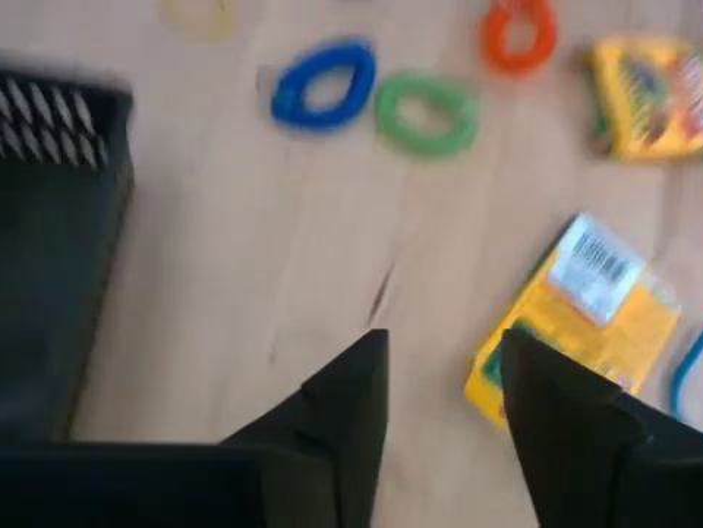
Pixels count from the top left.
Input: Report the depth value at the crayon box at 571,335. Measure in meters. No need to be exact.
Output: 0.21
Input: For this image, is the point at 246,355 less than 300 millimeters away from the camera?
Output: Yes
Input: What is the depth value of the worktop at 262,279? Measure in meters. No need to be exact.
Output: 0.21
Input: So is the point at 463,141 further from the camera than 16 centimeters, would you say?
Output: Yes
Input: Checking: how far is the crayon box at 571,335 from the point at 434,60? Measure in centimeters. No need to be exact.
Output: 16
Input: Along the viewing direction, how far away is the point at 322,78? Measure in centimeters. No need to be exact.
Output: 24
